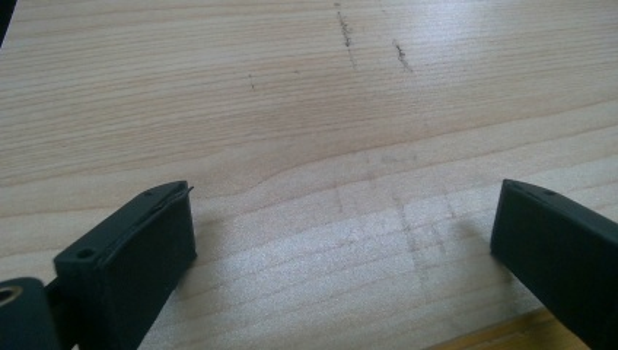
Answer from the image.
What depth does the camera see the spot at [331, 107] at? 0.124 meters
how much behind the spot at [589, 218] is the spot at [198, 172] 0.046 meters
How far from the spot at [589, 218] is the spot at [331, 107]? 0.085 meters
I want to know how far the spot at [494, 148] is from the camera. 0.116 meters
